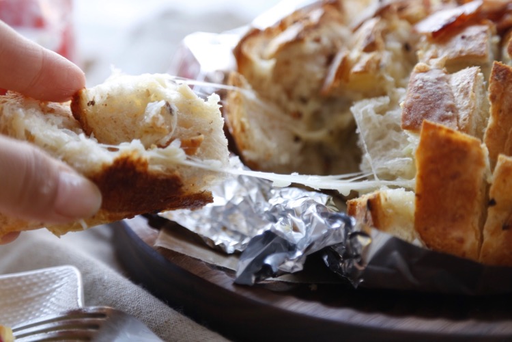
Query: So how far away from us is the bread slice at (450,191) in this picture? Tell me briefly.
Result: The bread slice at (450,191) is at a depth of 0.342 meters.
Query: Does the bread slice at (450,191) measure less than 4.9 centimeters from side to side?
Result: yes
